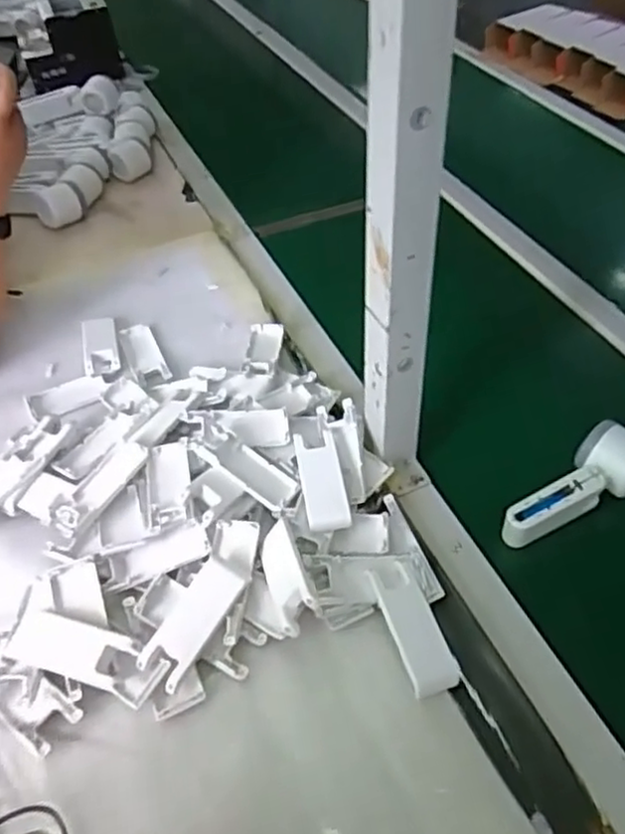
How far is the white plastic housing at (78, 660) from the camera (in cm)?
54.3
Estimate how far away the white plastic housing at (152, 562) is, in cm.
60.5
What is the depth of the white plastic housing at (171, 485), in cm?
63.2
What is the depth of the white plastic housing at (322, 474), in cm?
65.3
